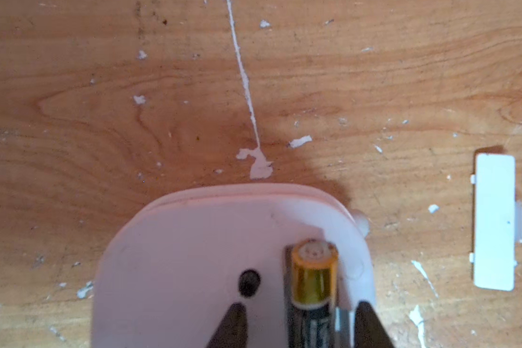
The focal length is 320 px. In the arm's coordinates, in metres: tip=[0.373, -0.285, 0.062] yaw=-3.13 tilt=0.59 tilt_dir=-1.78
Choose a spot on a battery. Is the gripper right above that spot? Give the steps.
Battery: pixel (312, 308)
Where the gripper would land: (299, 320)
Offset right in the image ≈ 0.002 m
Offset up in the image ≈ 0.006 m
Image right, in the arm's axes = (cos(yaw), sin(yaw)) = (cos(-3.13), sin(-3.13)) = (-1.000, -0.012)
Image up, in the arm's axes = (-sin(yaw), cos(yaw)) = (0.012, -1.000)
Move = offset right × image right + offset up × image up = 0.002 × (-1.000, -0.012) + 0.006 × (0.012, -1.000) = (-0.002, -0.006) m
New position = tip + move = (0.373, -0.285) + (-0.002, -0.006) = (0.371, -0.291) m
Distance to move = √((-0.002)² + (-0.006)²) = 0.006 m
Lined up (within 0.02 m)? 0.006 < 0.02, so yes
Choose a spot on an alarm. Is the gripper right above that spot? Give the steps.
Alarm: pixel (184, 283)
Where the gripper would land: (299, 320)
Offset right in the image ≈ -0.035 m
Offset up in the image ≈ 0.009 m
Image right, in the arm's axes = (cos(yaw), sin(yaw)) = (cos(-3.13), sin(-3.13)) = (-1.000, -0.012)
Image up, in the arm's axes = (-sin(yaw), cos(yaw)) = (0.012, -1.000)
Move = offset right × image right + offset up × image up = -0.035 × (-1.000, -0.012) + 0.009 × (0.012, -1.000) = (0.035, -0.009) m
New position = tip + move = (0.373, -0.285) + (0.035, -0.009) = (0.408, -0.294) m
Distance to move = √(0.035² + (-0.009)²) = 0.036 m
Lined up (within 0.02 m)? 0.036 ≥ 0.02, so no
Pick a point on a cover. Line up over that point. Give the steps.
Cover: pixel (494, 222)
Where the gripper would land: (299, 320)
Offset right in the image ≈ 0.095 m
Offset up in the image ≈ 0.020 m
Image right, in the arm's axes = (cos(yaw), sin(yaw)) = (cos(-3.13), sin(-3.13)) = (-1.000, -0.012)
Image up, in the arm's axes = (-sin(yaw), cos(yaw)) = (0.012, -1.000)
Move = offset right × image right + offset up × image up = 0.095 × (-1.000, -0.012) + 0.020 × (0.012, -1.000) = (-0.095, -0.021) m
New position = tip + move = (0.373, -0.285) + (-0.095, -0.021) = (0.278, -0.306) m
Distance to move = √((-0.095)² + (-0.021)²) = 0.097 m
Lined up already (within 0.02 m)? 0.097 ≥ 0.02, so no
